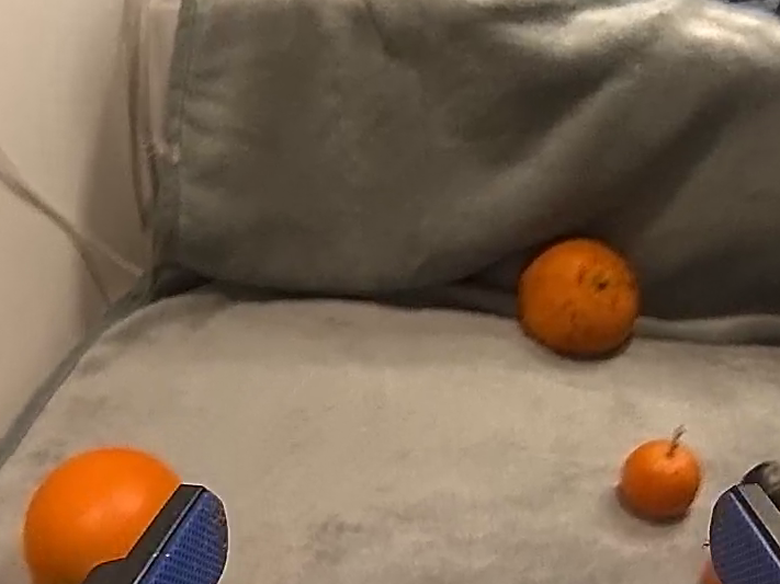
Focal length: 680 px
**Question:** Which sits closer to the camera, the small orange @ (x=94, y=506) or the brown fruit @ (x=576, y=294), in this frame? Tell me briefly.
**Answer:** Going with the small orange.

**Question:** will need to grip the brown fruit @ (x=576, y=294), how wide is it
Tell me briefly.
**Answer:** Best guess: 0.072 m.

